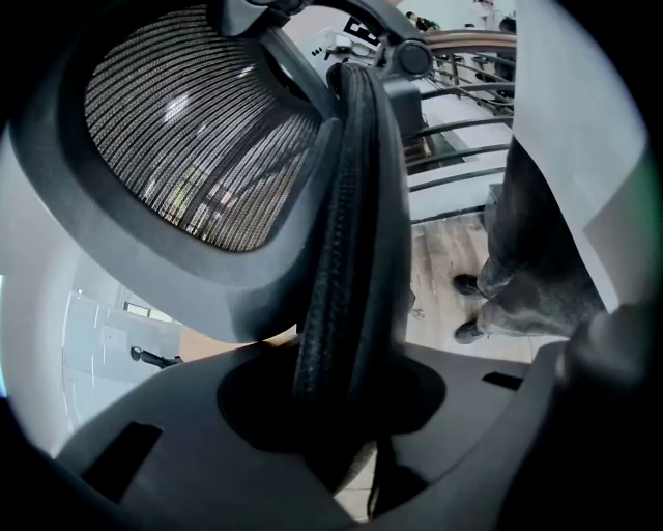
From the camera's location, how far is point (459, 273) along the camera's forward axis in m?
0.785

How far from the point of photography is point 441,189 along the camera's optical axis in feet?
2.720

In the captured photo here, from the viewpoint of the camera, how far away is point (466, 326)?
66.0 cm

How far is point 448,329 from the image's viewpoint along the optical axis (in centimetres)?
72.2

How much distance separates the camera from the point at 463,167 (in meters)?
0.770

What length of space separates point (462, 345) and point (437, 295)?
0.328 meters

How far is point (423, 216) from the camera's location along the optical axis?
0.998 m

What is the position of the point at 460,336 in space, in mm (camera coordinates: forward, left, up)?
(656, -717, -410)

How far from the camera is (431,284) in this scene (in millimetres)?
858

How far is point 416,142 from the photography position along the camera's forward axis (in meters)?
3.307

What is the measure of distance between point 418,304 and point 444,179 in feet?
2.687

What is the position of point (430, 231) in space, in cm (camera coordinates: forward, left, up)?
(96.1, -70.0, 20.8)

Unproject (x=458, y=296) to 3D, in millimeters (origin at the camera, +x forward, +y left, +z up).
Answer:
(752, -757, -202)

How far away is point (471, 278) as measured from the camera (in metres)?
0.708
